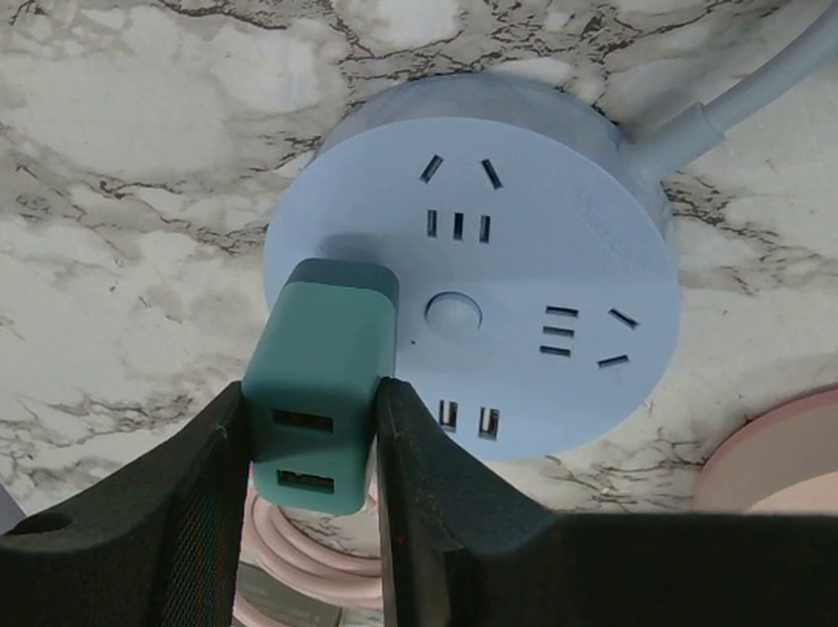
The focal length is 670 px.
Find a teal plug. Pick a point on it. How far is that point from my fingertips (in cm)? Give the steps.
Where the fingertips would meet: pixel (314, 394), depth ≈ 14.9 cm
Teal plug: pixel (320, 365), depth ≈ 13.3 cm
Ahead = object depth − fingertip depth = 13.3 − 14.9 = -1.6 cm
Right of the fingertips ≈ 0.2 cm
Down from the fingertips ≈ -0.8 cm
Straight-line distance = √(ahead² + right² + down²) = √((-1.6)² + 0.2² + (-0.8)²) = 1.8 cm
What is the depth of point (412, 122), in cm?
14.7
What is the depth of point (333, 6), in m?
0.167
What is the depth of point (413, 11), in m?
0.162
